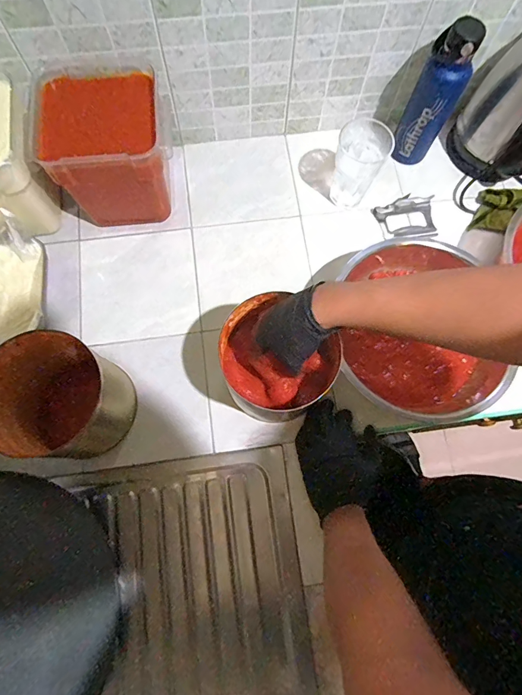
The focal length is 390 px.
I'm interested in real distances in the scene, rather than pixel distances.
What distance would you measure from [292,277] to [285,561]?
0.453 meters

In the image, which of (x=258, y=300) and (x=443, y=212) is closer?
(x=258, y=300)

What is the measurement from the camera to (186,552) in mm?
578

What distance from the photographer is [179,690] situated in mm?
559

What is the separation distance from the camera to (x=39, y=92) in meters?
0.573

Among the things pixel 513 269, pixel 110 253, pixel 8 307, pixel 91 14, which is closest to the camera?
pixel 513 269

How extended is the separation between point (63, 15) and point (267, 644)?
89.9cm

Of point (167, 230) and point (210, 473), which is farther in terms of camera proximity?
point (167, 230)

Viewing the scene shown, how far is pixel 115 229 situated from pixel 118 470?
41.7 centimetres

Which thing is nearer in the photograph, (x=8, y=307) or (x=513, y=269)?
(x=513, y=269)

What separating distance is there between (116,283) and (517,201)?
2.399 ft

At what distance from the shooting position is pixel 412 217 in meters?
0.719

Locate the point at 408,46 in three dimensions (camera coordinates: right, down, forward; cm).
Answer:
(23.8, -48.8, 62.5)

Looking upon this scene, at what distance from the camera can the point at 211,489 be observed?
0.594m

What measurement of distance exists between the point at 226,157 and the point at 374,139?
0.904 ft

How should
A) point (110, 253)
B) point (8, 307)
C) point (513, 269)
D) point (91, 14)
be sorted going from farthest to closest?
1. point (110, 253)
2. point (8, 307)
3. point (91, 14)
4. point (513, 269)

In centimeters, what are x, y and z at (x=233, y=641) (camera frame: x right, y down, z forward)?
(-3.9, 41.6, 54.8)

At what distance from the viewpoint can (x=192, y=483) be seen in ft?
1.953

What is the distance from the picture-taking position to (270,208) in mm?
725

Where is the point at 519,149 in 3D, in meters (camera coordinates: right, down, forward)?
(0.445, -0.341, 0.666)

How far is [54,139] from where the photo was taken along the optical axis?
540mm

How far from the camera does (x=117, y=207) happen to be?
0.650 m

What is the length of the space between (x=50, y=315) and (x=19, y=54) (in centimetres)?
37.5
